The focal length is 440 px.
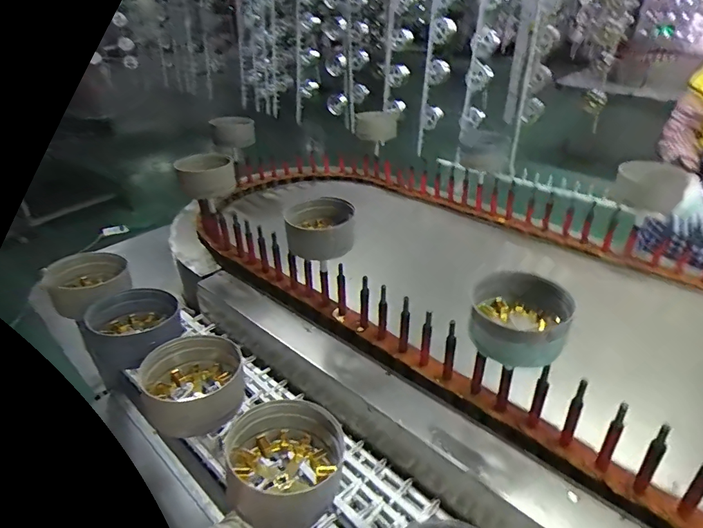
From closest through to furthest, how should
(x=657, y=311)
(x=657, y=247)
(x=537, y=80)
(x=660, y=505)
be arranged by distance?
(x=660, y=505) < (x=657, y=311) < (x=657, y=247) < (x=537, y=80)

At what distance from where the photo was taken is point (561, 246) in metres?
1.229

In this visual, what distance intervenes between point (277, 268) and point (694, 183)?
1.201 meters

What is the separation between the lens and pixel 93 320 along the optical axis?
71.1 centimetres

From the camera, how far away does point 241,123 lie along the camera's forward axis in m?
1.424

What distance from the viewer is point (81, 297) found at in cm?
75.9

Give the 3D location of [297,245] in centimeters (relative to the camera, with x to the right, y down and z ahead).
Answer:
(-10.3, -3.6, 83.1)

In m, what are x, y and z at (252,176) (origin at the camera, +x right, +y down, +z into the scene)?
(-0.369, -0.324, 1.633)

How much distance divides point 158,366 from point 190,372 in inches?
1.93

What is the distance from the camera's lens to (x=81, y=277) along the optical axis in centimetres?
82.5

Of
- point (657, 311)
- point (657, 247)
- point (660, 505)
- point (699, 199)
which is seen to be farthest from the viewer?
point (699, 199)

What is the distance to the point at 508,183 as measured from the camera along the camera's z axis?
129.4 centimetres

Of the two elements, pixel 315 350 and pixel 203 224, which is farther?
pixel 203 224

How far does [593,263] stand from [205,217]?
1022 mm

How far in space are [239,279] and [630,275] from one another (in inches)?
37.60

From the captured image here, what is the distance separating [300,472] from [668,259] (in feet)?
3.371

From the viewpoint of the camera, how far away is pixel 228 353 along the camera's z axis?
2.299 ft

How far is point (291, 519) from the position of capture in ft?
1.567

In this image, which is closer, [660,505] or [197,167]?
[660,505]

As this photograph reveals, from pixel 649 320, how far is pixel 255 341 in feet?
2.823

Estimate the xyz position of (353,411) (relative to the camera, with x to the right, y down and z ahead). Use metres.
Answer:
(0.004, 0.290, 0.867)

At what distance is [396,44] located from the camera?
8.565ft

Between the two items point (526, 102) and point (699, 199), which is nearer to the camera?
point (699, 199)
